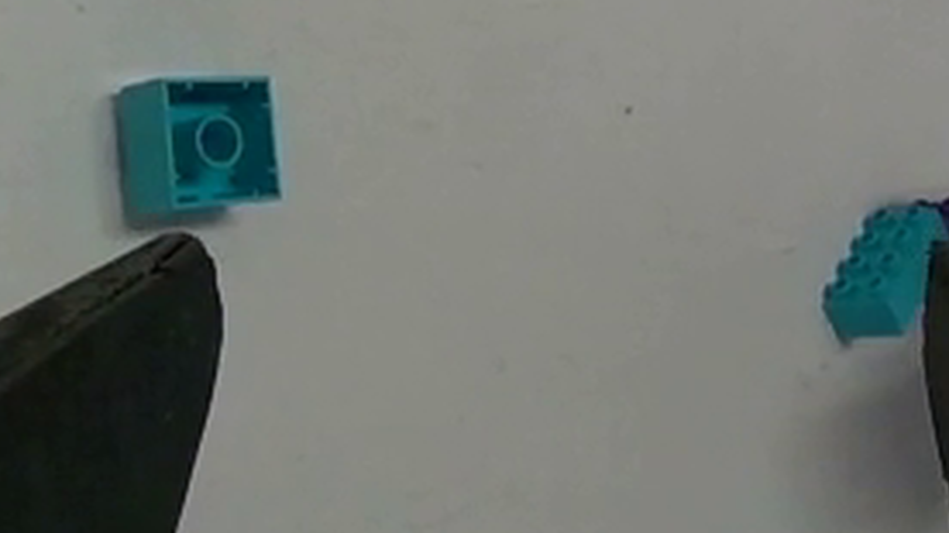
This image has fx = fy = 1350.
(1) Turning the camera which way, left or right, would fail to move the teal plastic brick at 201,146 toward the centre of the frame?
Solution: right
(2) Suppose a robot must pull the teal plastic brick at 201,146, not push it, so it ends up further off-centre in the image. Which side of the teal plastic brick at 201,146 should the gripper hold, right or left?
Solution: left
